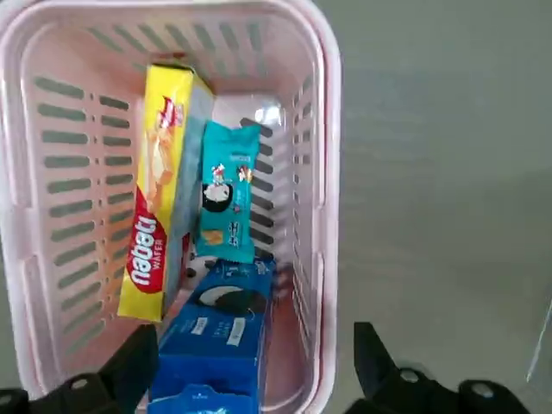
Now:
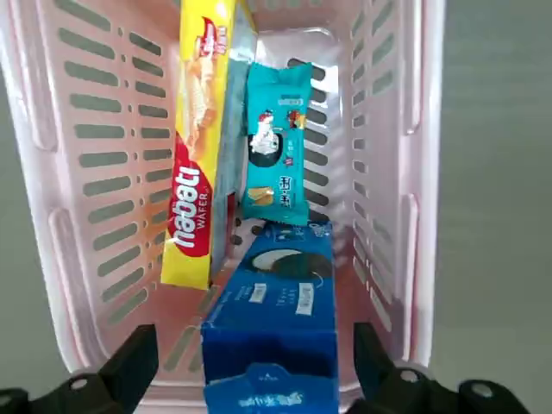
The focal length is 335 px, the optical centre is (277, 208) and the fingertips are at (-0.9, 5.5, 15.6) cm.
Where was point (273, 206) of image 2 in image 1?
[223, 246]
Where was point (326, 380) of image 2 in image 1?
[246, 398]
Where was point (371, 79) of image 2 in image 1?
[302, 151]
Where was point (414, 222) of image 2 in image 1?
[321, 276]
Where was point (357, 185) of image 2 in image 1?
[295, 231]
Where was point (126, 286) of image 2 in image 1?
[85, 319]
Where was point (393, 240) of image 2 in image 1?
[310, 286]
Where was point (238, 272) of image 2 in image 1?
[186, 305]
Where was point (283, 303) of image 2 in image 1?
[218, 335]
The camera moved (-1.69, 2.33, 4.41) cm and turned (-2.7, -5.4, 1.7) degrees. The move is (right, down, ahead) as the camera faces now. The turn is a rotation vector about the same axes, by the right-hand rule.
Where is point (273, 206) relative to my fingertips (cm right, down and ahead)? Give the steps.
Same point in image 1: (223, 246)
Lens distortion: small
Without the rotation = (223, 246) rotated by (2.7, 5.4, -1.7) degrees = (256, 231)
Parallax in y = 231 - 206 = 25 px
Pixels from centre = 231 - 208 = 23 px
Depth = (focal length · move down - pixels from centre · move ahead) / parallax = (335 · 2.33 - 23 · 4.41) / 25 = (780.55 - 101.43) / 25 = 679.12 / 25 = 27.2 cm
Right of the camera = (x - centre x) · depth / focal length = (273 - 277) · 27.2 / 335 = -0.3 cm
Down from the camera = (y - centre y) · depth / focal length = (206 - 208) · 27.2 / 335 = -0.2 cm
From the fingertips = (right, down, depth) - fingertips = (-0.3, -0.2, 27.2) - (-0.9, 5.5, 15.6) = (0.6, -5.7, 11.6) cm
Is that point where the fingertips would close? no
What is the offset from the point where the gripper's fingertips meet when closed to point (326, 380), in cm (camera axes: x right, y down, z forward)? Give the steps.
Same point in image 1: (246, 398)
Lens distortion: small
Without the rotation = (246, 398) rotated by (2.7, 5.4, -1.7) degrees = (283, 377)
Parallax in x = 283 - 326 = -43 px
Pixels from centre = 283 - 277 = 6 px
Depth = (focal length · move right - pixels from centre · move ahead) / parallax = (335 · (-1.69) - 6 · 4.41) / (-43) = (-566.15 - 26.46) / (-43) = -592.61 / (-43) = 13.8 cm
Right of the camera = (x - centre x) · depth / focal length = (326 - 277) · 13.8 / 335 = 2.0 cm
Down from the camera = (y - centre y) · depth / focal length = (380 - 208) · 13.8 / 335 = 7.1 cm
From the fingertips = (right, down, depth) - fingertips = (2.0, 7.1, 13.8) - (-0.9, 5.5, 15.6) = (2.9, 1.6, -1.8) cm
Is that point where the fingertips would close? maybe
